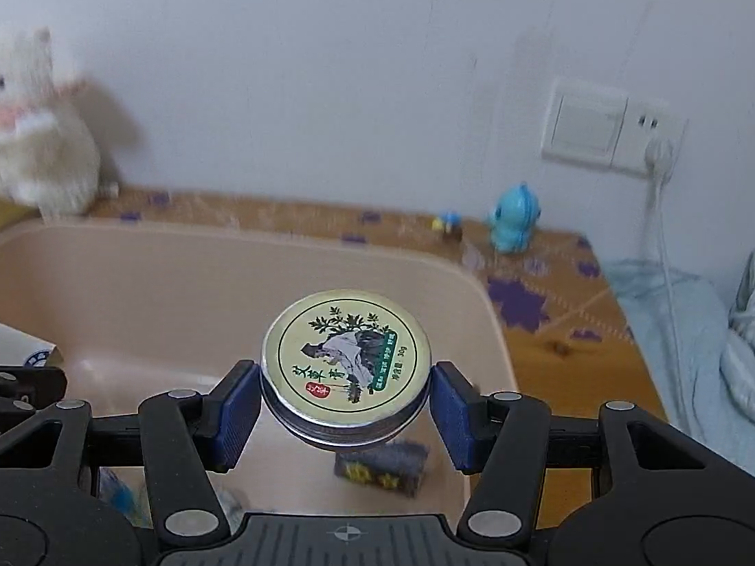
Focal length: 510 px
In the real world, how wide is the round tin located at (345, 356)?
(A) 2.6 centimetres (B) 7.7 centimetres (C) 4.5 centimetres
C

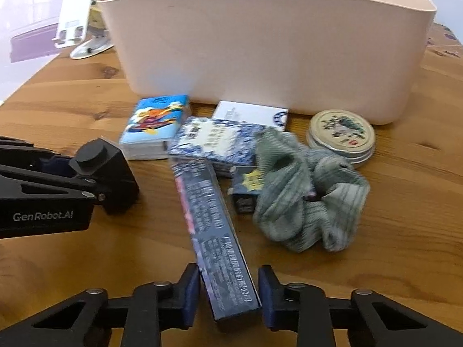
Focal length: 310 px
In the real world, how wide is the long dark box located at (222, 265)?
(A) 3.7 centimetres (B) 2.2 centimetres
B

